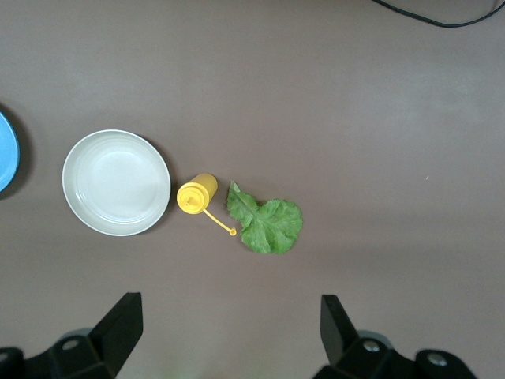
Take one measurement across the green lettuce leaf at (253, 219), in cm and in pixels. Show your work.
True size ≈ 14.0 cm
Endpoints: (229, 211), (298, 235)
Apparent size = √((298 - 229)² + (235 - 211)²) = 73 px
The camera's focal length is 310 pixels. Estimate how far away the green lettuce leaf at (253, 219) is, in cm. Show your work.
Depth = focal length · true size / apparent size = 310 · 14.0 / 73 = 59.5 cm
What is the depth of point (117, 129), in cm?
53.7
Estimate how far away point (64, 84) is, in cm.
54.4
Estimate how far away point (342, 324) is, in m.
0.118
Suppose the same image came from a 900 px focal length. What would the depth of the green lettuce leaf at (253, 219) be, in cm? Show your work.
Depth = focal length · true size / apparent size = 900 · 14.0 / 73 = 172.6 cm
